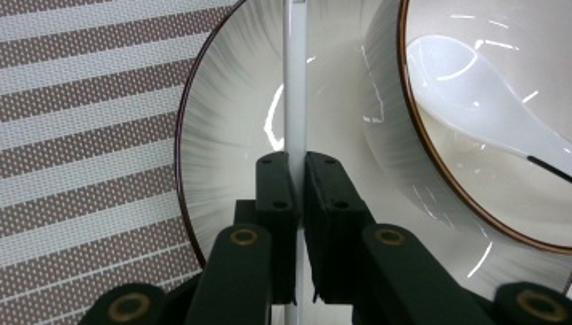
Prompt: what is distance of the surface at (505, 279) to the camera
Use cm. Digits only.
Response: 16.4

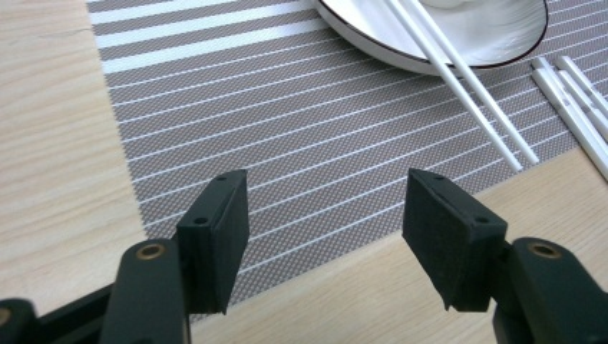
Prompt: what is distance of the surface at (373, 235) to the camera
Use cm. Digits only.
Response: 16.3

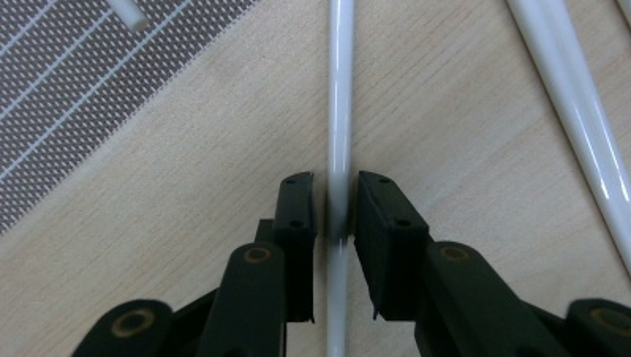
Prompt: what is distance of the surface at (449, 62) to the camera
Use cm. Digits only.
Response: 10.5

